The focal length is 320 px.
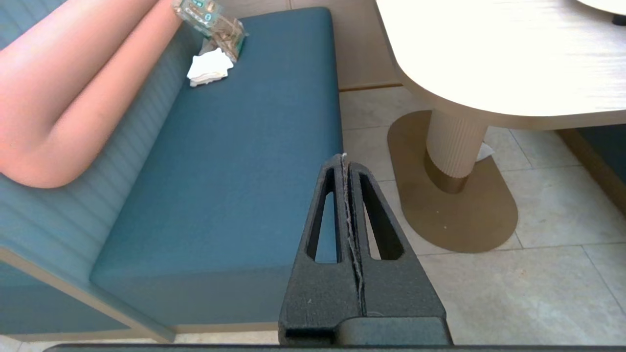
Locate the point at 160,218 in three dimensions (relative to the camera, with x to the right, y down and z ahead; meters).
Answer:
(-0.331, 0.087, 0.687)

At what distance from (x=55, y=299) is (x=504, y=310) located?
45.12 inches

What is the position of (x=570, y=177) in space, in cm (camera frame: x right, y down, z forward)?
(95.9, -0.6, 116.4)

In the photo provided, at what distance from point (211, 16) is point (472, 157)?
3.275 ft

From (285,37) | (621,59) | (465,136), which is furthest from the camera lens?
(285,37)

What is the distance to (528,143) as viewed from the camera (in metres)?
1.292

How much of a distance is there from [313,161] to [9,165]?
538mm

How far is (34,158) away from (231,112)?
1.577ft

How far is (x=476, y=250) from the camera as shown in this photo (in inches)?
40.36

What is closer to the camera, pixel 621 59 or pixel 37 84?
pixel 621 59

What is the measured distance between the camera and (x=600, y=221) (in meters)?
1.038

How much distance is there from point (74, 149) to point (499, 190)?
4.170ft

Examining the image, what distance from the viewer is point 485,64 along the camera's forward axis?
41.4 centimetres

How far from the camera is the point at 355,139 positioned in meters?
1.433

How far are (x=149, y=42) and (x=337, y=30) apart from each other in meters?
0.875

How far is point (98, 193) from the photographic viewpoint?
0.671 m

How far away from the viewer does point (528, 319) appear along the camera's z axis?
2.886ft

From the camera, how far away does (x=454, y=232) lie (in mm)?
1078

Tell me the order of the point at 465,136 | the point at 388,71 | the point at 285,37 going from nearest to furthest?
1. the point at 465,136
2. the point at 285,37
3. the point at 388,71

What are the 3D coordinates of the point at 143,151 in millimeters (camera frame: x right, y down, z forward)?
(-448, -73, 836)

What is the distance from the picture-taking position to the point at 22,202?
0.525m

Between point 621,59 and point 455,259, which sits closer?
point 621,59

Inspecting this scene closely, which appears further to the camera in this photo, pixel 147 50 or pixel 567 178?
pixel 567 178
